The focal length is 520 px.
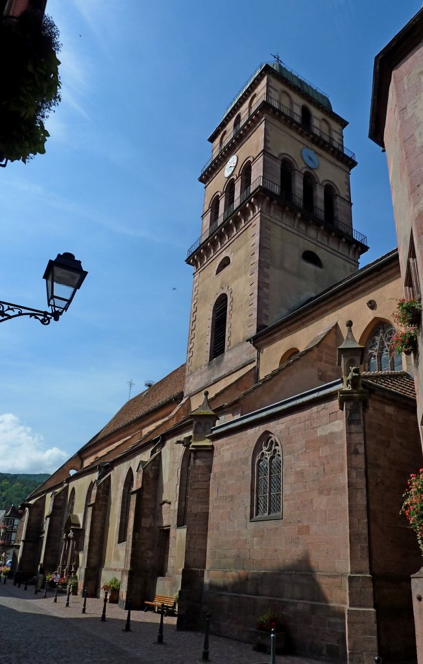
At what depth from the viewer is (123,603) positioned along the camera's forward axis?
18719 millimetres

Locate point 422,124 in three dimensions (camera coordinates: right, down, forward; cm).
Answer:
(357, -350, 875)

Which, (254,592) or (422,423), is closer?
(422,423)

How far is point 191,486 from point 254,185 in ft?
54.4

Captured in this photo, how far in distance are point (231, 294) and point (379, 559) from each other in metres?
16.5

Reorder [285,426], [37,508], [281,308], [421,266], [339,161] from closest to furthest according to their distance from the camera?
[421,266] → [285,426] → [281,308] → [339,161] → [37,508]

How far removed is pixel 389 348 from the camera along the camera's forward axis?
15211 mm

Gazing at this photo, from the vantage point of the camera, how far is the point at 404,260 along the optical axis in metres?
10.0

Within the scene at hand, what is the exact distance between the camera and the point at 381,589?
916 cm

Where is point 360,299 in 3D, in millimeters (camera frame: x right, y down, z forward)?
(4771, -1029, 16594)

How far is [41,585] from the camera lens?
97.5ft

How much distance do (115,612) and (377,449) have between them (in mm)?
12123

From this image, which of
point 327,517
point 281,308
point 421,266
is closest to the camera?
point 421,266

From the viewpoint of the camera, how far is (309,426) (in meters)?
11.3

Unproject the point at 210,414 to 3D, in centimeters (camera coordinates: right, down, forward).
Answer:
(-3, 245, 1543)

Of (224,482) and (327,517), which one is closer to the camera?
(327,517)

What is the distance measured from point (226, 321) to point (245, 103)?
14.3 meters

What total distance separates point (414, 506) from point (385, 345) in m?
7.76

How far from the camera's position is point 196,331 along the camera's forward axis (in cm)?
2695

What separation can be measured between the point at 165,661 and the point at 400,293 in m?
11.1

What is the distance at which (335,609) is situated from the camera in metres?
9.32

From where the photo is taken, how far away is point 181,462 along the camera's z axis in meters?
18.9

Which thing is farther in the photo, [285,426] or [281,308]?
[281,308]
